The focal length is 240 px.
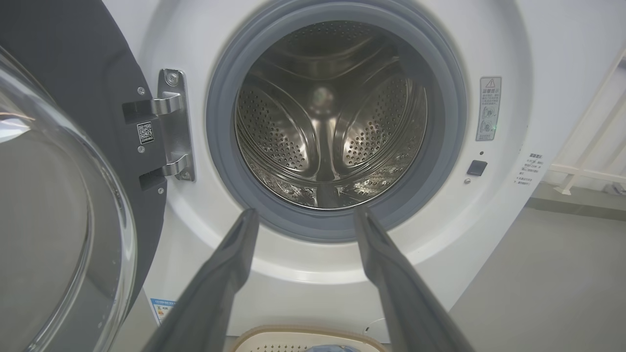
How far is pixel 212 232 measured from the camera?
0.35m

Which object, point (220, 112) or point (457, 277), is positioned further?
point (457, 277)

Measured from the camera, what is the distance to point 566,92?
25.2 cm

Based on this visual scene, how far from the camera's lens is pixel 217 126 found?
27.6 cm

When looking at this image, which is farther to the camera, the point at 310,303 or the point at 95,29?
the point at 310,303

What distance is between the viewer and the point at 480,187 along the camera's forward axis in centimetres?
33.0

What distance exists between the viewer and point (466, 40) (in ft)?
0.79

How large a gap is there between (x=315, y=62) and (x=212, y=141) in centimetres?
33.3

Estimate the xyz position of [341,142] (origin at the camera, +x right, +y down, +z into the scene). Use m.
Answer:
(0.074, -0.067, 0.613)

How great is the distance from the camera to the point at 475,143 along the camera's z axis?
0.30 metres

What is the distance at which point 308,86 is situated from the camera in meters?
0.56

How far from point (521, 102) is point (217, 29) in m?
0.34

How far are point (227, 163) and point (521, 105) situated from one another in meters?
0.35

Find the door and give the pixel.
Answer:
(59, 195)

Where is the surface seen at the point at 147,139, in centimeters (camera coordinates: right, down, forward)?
(-15.7, -2.8, 23.0)

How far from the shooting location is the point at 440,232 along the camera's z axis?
366 mm

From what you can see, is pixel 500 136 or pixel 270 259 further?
pixel 270 259

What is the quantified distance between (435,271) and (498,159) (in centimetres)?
20.1
